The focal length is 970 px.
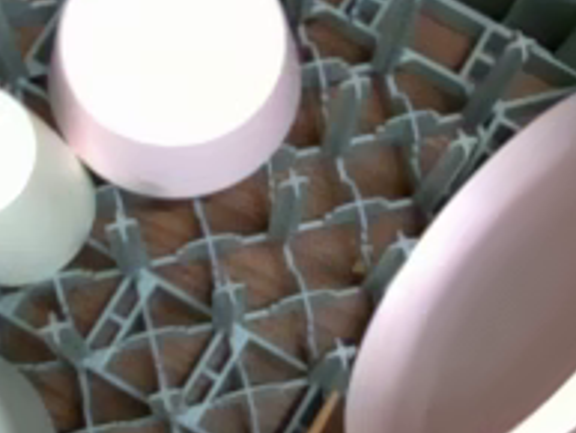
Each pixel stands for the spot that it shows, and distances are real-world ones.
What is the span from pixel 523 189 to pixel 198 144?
142 mm

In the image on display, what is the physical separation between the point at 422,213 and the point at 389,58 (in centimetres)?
7.9

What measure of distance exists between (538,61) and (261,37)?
0.160m

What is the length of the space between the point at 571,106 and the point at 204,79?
15.4cm

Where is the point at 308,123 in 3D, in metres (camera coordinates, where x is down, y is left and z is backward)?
(-0.046, -0.010, -0.504)

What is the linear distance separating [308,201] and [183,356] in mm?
101

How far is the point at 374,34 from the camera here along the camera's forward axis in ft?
1.682

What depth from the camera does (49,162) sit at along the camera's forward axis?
1.317ft

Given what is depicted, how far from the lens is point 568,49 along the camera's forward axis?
1.648 feet

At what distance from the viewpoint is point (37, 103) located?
1.624ft

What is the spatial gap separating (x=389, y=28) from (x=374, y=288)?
0.127 m

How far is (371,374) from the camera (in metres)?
0.417

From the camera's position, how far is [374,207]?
488 mm

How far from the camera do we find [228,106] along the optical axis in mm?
420

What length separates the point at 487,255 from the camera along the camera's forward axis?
42.9 cm

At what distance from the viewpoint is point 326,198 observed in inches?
19.54

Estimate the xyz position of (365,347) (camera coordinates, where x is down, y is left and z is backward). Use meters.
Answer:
(0.059, -0.034, -0.432)

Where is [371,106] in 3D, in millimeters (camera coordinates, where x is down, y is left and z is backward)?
(-55, -42, -511)
